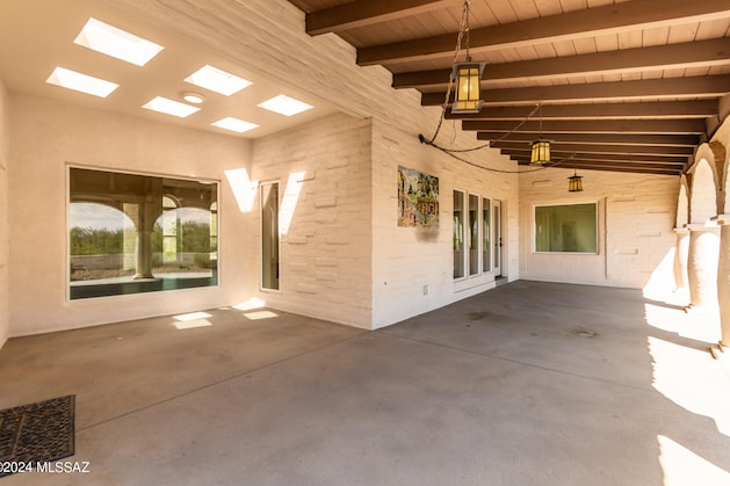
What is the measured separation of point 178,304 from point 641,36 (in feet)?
23.6

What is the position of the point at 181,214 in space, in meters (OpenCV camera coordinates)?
(-3.29, -0.52, 6.06)

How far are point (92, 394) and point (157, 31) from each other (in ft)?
10.6

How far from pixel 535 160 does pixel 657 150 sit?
3.58 m

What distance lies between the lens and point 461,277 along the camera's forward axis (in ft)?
23.6

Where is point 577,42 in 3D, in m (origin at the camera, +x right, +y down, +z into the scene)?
(2.30, -2.17, 3.70)

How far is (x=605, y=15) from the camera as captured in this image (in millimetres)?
3047

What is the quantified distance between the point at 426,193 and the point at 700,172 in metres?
4.46

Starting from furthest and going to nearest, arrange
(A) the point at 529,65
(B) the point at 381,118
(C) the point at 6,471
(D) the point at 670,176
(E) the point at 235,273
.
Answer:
(D) the point at 670,176 → (E) the point at 235,273 → (B) the point at 381,118 → (A) the point at 529,65 → (C) the point at 6,471

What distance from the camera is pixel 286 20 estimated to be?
3473 mm

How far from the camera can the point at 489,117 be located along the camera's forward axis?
221 inches

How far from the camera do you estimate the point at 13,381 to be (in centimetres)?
306

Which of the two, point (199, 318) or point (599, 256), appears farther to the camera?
point (599, 256)

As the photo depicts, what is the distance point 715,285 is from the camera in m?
5.55

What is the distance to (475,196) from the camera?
25.4ft

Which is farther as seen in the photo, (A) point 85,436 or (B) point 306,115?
(B) point 306,115

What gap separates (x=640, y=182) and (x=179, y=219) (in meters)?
10.3

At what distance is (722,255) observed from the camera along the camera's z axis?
390 cm

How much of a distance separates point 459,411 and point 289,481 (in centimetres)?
134

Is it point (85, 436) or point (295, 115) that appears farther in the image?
point (295, 115)

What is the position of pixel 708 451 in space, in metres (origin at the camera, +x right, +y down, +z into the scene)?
(2.09, 1.27, 2.09)

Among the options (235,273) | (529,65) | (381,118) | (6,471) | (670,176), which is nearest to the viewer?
(6,471)

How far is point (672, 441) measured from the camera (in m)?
2.19
